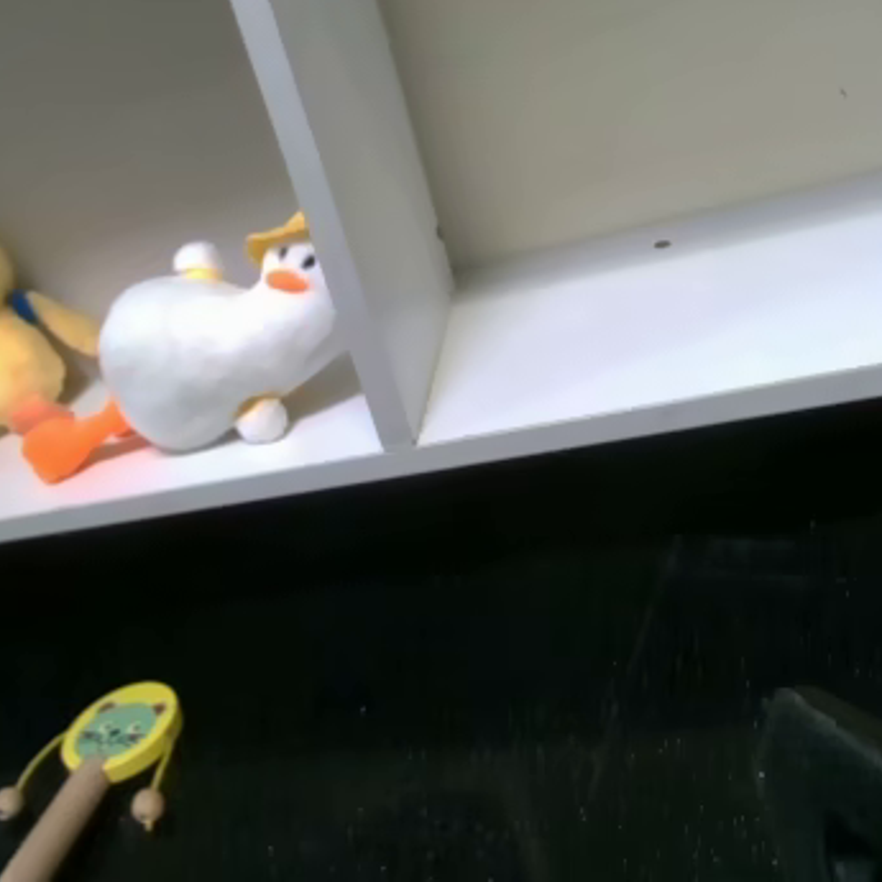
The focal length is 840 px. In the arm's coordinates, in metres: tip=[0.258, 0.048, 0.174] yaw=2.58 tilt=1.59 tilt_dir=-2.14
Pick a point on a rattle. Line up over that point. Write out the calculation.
Rattle: at (98, 752)
Spot straight below the gripper: below the image
Gap right in the image ≈ -0.174 m
Gap up in the image ≈ 0.161 m
Image right, in the arm's axes = (cos(yaw), sin(yaw)) = (cos(2.58), sin(2.58)) = (-0.846, 0.533)
Image up, in the arm's axes = (-sin(yaw), cos(yaw)) = (-0.533, -0.846)
Move = gap right · image right + gap up · image up = -0.174 · (-0.846, 0.533) + 0.161 · (-0.533, -0.846) = (0.061, -0.229) m
Goal = tip + move = (0.258, 0.048) + (0.061, -0.229) = (0.319, -0.181) m
Length of the move = √(0.061² + (-0.229)²) = 0.237 m
Lined up to begin with (within 0.02 m)? 0.237 ≥ 0.02, so no
